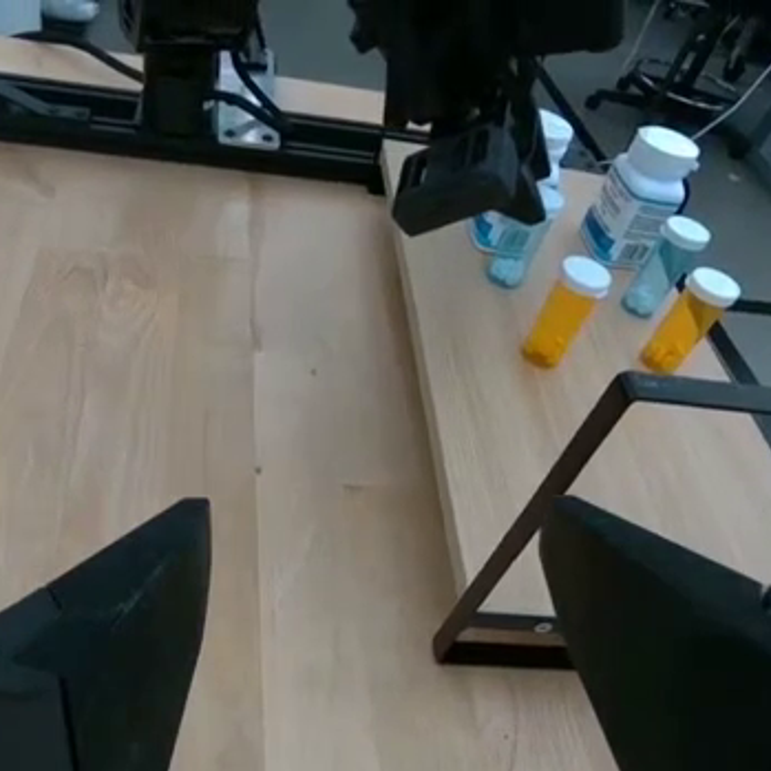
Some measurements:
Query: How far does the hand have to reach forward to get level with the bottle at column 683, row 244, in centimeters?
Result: roughly 32.7 centimeters
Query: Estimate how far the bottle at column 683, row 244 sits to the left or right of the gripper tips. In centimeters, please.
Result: 21.0 centimeters right
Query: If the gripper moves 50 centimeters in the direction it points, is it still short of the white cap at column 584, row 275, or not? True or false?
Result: false
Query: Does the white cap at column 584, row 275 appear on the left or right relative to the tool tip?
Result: right
